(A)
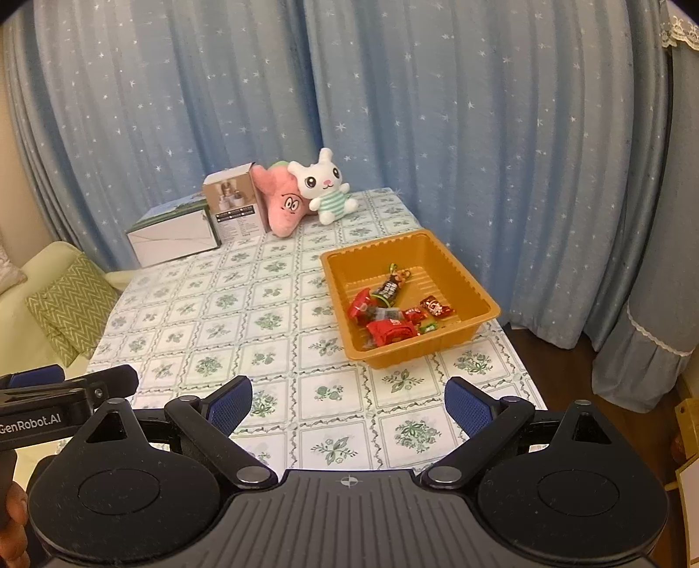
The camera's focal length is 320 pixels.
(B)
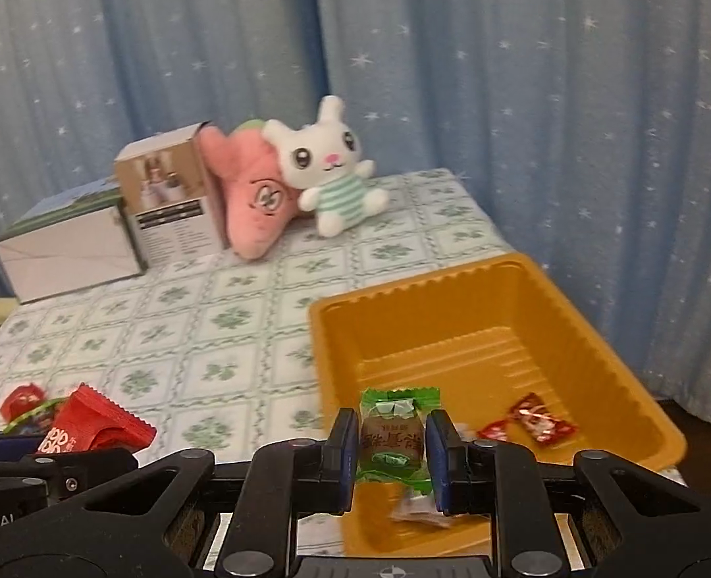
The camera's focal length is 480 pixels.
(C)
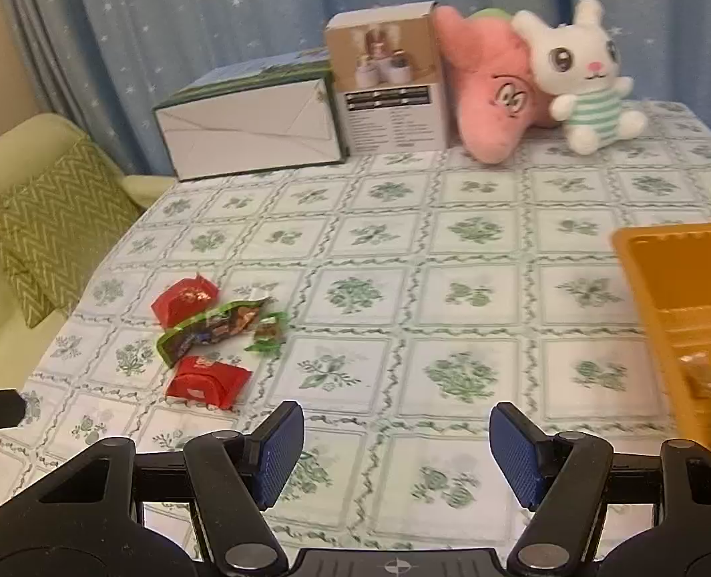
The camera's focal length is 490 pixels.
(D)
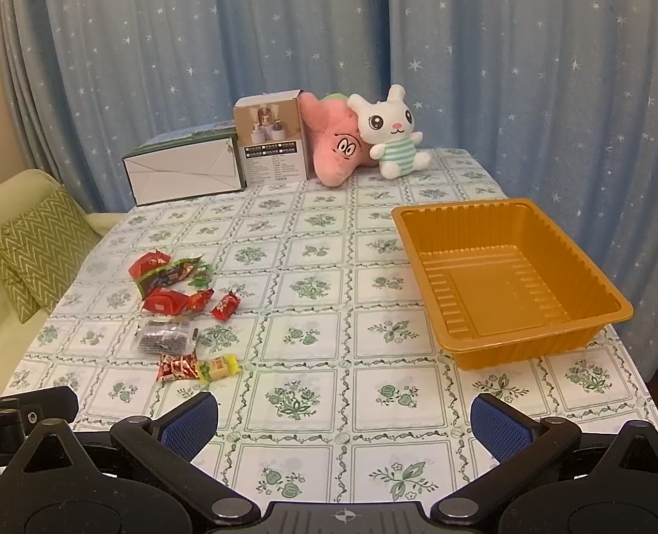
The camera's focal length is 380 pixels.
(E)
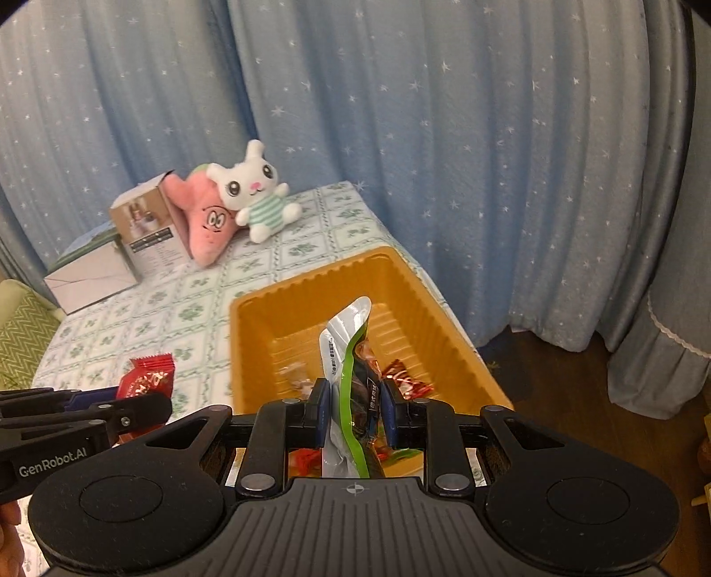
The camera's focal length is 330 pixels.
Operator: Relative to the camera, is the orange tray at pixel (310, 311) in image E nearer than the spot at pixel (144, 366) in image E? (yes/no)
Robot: no
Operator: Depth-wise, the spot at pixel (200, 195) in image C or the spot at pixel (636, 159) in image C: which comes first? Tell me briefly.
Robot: The closer one is the spot at pixel (636, 159) in image C.
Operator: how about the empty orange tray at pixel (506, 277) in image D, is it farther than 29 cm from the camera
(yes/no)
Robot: yes
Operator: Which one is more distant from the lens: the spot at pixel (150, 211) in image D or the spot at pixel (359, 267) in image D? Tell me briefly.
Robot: The spot at pixel (150, 211) in image D lies farther out.
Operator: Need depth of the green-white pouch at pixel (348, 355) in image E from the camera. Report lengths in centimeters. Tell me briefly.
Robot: 12.7 cm from the camera.
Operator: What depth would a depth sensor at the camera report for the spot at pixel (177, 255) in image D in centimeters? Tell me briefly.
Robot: Somewhere near 61.2 cm.
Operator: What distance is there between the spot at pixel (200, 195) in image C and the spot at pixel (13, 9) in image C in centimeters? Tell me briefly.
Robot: 126.4 cm
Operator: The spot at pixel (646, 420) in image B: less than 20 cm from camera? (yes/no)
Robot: no
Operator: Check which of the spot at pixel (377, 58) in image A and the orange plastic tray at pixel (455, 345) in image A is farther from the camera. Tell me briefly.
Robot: The spot at pixel (377, 58) in image A is deeper.
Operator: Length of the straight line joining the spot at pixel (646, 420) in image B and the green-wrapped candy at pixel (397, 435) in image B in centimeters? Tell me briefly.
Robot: approx 23.0 cm
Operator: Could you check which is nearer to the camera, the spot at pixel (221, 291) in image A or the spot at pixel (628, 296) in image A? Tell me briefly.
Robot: That's the spot at pixel (221, 291) in image A.
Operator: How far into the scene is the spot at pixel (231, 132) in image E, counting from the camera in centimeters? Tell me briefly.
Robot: Estimated at 66.8 cm.
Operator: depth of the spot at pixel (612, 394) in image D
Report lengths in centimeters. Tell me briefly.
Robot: Roughly 29.5 cm from the viewpoint.
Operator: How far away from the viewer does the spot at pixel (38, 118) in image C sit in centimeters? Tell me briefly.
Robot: Depth: 125.3 cm.
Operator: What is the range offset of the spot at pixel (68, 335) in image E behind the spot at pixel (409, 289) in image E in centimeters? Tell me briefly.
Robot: By about 19.3 cm.
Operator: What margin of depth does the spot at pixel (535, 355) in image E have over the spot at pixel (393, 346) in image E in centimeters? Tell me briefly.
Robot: Around 78.0 cm deeper.
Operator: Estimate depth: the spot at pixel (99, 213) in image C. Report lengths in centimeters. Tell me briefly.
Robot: Close to 120.3 cm.
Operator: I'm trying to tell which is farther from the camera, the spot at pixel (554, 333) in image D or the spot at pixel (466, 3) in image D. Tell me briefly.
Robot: The spot at pixel (466, 3) in image D is more distant.
